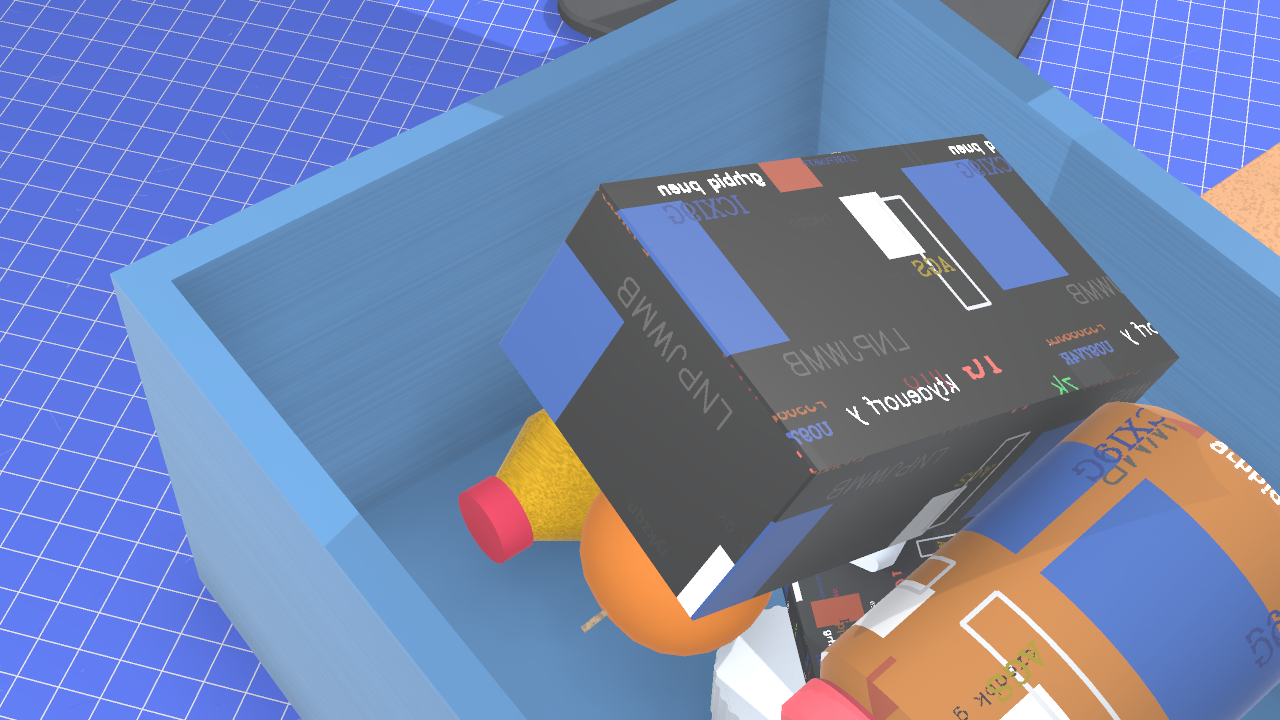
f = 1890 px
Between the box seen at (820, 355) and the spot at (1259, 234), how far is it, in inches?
About 13.2 in.
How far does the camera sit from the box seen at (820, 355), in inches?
Roughly 19.0 in.
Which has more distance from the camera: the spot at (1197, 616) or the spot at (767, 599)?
The spot at (767, 599) sits farther back.
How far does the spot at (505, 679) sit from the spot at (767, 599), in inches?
Best guess: 4.2 in.
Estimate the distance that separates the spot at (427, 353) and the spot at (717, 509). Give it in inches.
My estimate is 9.5 in.
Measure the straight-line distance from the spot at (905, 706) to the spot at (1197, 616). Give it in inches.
Roughly 3.1 in in a straight line.
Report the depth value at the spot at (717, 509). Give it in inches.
It's 18.7 in away.
